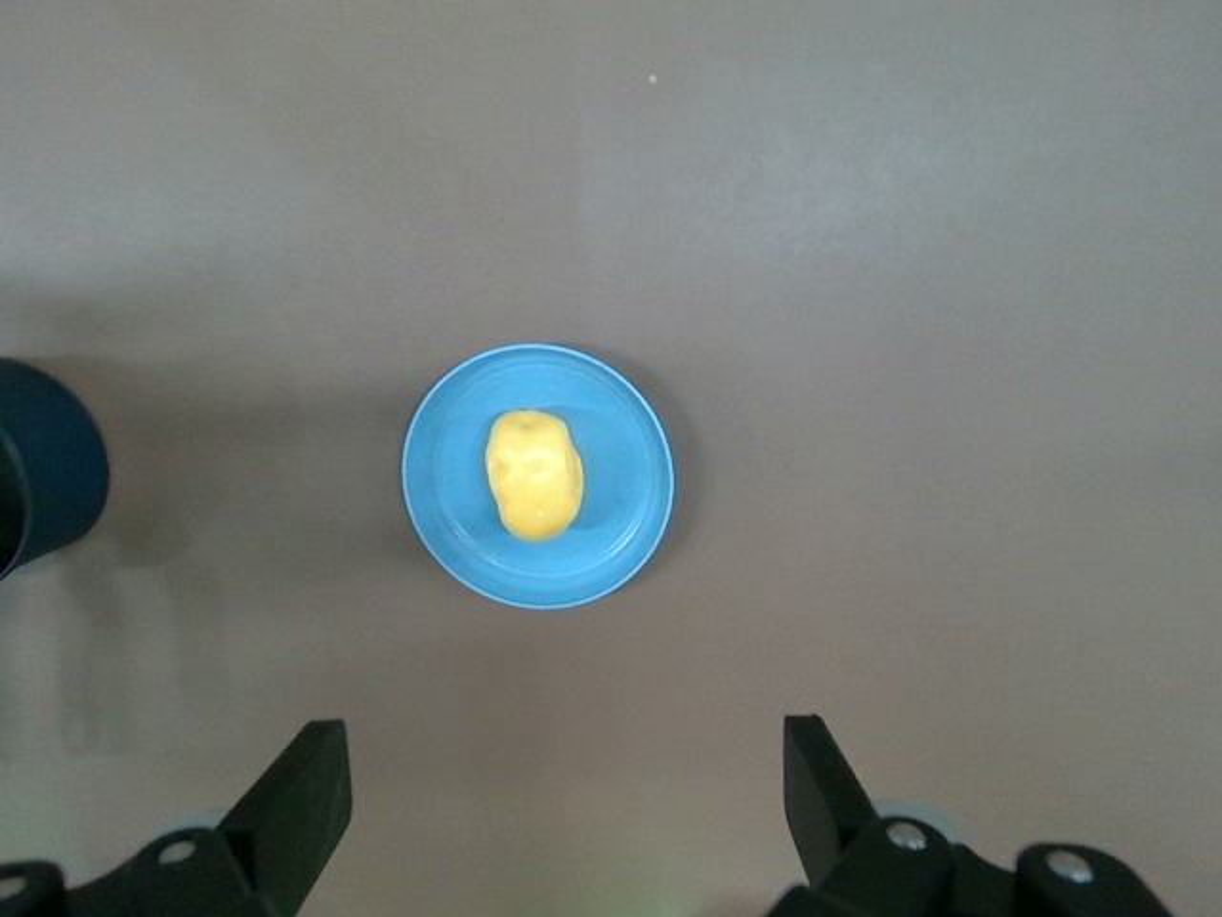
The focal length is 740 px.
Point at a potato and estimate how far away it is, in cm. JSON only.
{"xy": [533, 474], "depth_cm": 48.7}
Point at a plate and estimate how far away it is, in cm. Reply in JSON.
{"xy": [619, 518], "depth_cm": 54.3}
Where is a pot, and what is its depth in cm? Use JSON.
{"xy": [39, 467], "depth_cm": 50.5}
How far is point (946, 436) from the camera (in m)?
0.518
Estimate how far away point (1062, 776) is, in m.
0.574
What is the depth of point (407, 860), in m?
0.645
